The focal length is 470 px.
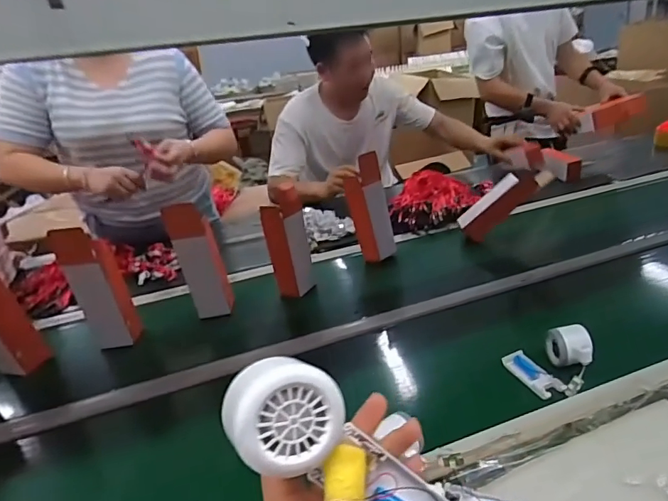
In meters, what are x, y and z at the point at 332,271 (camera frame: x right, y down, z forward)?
(0.002, 0.049, 1.098)

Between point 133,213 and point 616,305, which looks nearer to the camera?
point 133,213

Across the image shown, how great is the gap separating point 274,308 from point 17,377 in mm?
472

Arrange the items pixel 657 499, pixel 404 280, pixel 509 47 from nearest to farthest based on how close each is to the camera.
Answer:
pixel 657 499, pixel 404 280, pixel 509 47

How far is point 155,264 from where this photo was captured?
123.3 cm

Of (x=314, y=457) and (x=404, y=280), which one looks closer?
(x=314, y=457)

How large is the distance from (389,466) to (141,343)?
0.829 meters

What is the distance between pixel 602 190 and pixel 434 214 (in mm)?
559

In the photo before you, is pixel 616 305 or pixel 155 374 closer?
pixel 155 374

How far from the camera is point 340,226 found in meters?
1.285

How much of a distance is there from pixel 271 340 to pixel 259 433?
88.6cm

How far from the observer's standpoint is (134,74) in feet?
4.323

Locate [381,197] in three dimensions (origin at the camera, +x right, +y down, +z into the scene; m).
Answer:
(0.112, -0.118, 1.073)

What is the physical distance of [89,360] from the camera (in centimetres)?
97.9

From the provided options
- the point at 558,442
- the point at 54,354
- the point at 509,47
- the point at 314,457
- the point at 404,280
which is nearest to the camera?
the point at 314,457

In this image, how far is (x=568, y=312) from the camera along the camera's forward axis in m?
1.807

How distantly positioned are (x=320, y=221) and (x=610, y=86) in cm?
121.9

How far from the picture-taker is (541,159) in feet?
4.302

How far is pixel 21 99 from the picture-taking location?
4.093ft

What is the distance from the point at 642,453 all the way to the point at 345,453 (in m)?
0.435

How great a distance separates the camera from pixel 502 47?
1.549m

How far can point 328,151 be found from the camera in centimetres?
169.7

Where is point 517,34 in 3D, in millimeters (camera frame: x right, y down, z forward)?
(632, -741, 1564)
